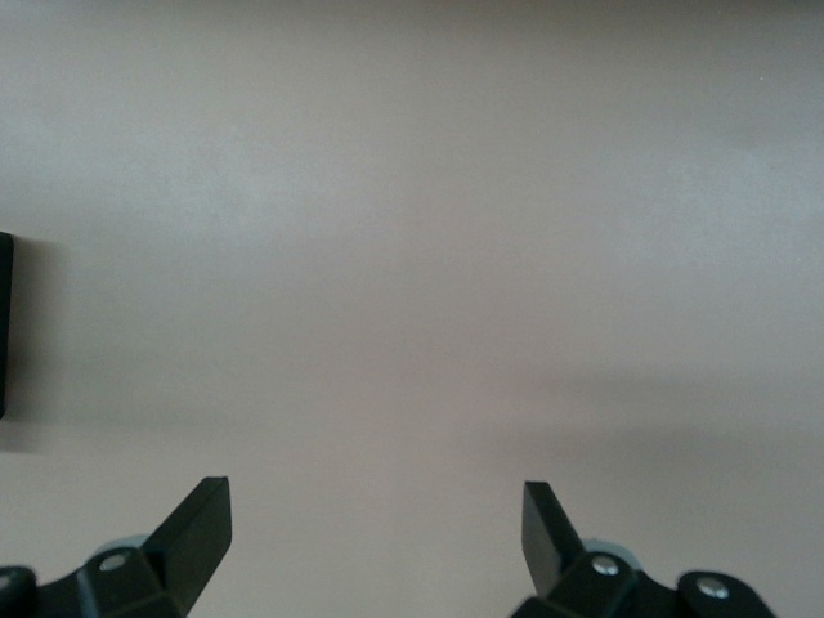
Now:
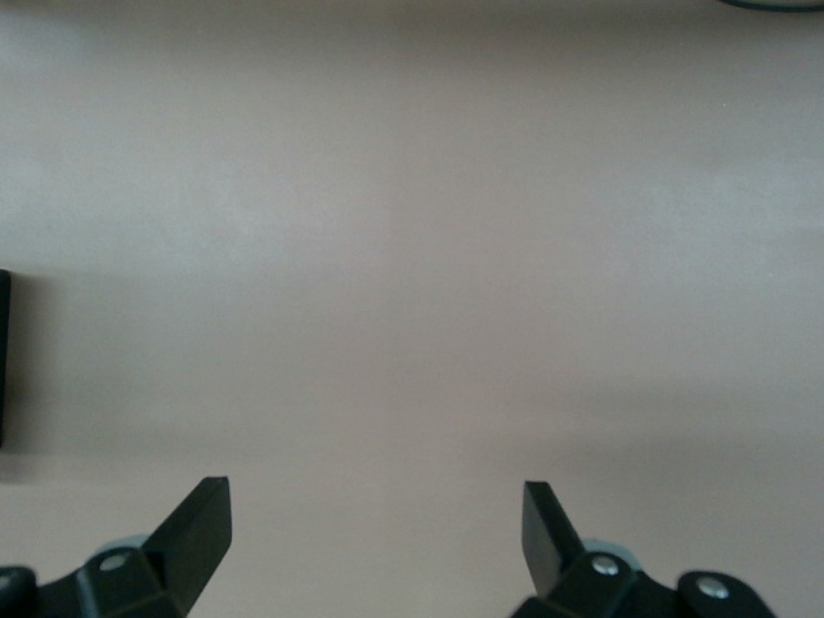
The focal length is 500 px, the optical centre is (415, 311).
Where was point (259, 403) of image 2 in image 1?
[266, 376]
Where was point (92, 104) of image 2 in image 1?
[97, 59]
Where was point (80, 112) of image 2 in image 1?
[84, 67]
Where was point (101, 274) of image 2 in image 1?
[105, 239]
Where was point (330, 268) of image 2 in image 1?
[343, 239]
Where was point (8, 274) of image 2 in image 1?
[10, 237]
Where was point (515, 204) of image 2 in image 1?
[538, 177]
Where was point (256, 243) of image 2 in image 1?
[267, 211]
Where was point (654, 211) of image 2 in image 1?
[682, 189]
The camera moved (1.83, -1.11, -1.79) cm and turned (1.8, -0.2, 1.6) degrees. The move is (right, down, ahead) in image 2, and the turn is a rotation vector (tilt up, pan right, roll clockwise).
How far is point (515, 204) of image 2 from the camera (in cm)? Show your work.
Match in image 1: (538, 177)
Lens distortion: small
Corrected for the turn = (538, 177) rotated by (-1.8, 0.2, -1.6) degrees = (535, 190)
Disparity in x = 535 − 515 = 20 px
Pixels from centre = 535 − 415 = 120 px
Depth = (focal length × move right − pixels from centre × move ahead) ÷ disparity = (500 × 1.83 − 120 × (-1.79)) ÷ 20 = (915 − (-214.8)) ÷ 20 = 1129.8 ÷ 20 = 56.5 cm
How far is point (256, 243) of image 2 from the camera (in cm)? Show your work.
Match in image 1: (267, 211)
Lens distortion: small
Corrected for the turn = (267, 211) rotated by (-1.8, 0.2, -1.6) degrees = (267, 231)
Disparity in y = 231 − 243 = -12 px
Pixels from centre = 231 − 311 = -80 px
Depth = (focal length × move down − pixels from centre × move ahead) ÷ disparity = (500 × (-1.11) − (-80) × (-1.79)) ÷ (-12) = (-555 − 143.2) ÷ (-12) = -698.2 ÷ (-12) = 58.2 cm
